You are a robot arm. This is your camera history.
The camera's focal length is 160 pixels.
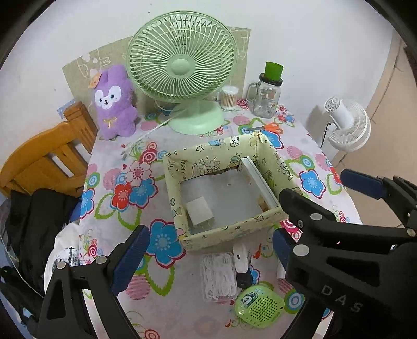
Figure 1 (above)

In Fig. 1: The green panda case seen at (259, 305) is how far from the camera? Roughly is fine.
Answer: The camera is 208mm from the green panda case seen at (259, 305).
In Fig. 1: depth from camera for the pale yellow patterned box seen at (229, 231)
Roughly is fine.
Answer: That's 201mm.
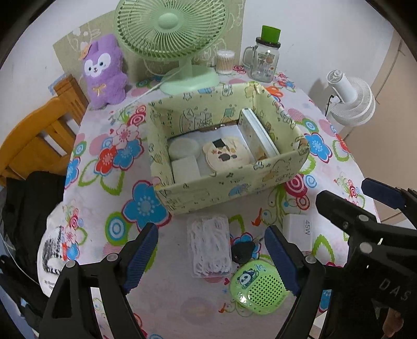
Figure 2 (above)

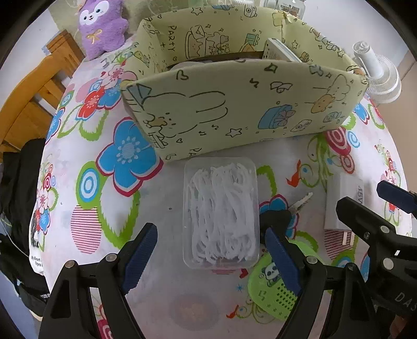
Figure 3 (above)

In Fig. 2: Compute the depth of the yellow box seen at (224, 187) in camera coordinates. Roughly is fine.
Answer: Its depth is about 181mm.
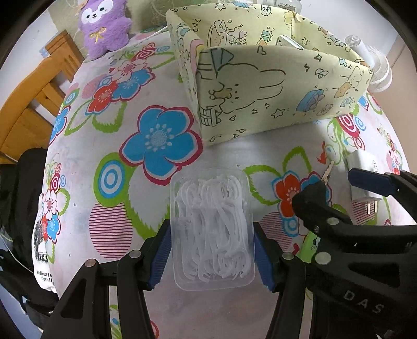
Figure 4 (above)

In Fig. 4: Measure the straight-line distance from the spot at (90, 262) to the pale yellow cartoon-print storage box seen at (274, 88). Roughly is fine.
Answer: I get 153mm.
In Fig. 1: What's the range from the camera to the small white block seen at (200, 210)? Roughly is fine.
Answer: About 280mm from the camera.
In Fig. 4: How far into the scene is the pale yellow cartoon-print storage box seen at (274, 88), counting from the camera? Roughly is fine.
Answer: 87mm or so.
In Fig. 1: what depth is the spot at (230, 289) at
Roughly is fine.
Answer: Somewhere near 218mm.
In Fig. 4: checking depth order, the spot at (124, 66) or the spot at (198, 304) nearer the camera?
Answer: Looks like the spot at (198, 304).
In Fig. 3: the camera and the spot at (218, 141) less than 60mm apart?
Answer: No.
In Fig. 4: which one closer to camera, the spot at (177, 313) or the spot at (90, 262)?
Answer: The spot at (90, 262) is the nearer one.
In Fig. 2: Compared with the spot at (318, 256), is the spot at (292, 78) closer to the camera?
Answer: No.
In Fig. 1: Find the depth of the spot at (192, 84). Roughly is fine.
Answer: 270mm, roughly.
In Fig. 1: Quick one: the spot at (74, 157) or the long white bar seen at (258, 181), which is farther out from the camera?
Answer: The spot at (74, 157) is more distant.
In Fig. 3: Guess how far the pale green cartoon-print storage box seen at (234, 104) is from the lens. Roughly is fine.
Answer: It's about 86mm away.
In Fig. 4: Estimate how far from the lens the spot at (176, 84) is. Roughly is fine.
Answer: Maybe 176mm.
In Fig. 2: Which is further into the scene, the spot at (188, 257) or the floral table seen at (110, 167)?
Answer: the floral table seen at (110, 167)
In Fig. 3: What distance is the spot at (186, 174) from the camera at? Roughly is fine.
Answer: Looks like 149mm.
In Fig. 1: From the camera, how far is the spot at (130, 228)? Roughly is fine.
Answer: Estimated at 290mm.
